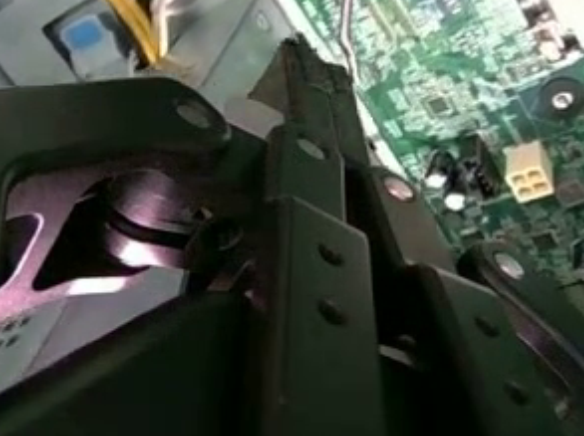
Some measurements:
1. Which has more distance from the camera: the point at column 54, row 50 or the point at column 301, row 419?
Options: the point at column 54, row 50 | the point at column 301, row 419
the point at column 54, row 50
2. How far is the point at column 120, row 391 from where the picture was taken?
Options: 103 millimetres | 71 millimetres
71 millimetres
3. How far does the point at column 30, row 146 lie from the point of view of this shot?
Options: 44 millimetres | 392 millimetres | 91 millimetres | 189 millimetres
91 millimetres
4. From the camera, how far is the point at column 80, row 435?
Options: 66 millimetres | 140 millimetres | 298 millimetres
66 millimetres
5. Which of these two is further from the camera: the point at column 68, row 112, the point at column 290, row 114?
Options: the point at column 68, row 112 | the point at column 290, row 114
the point at column 290, row 114
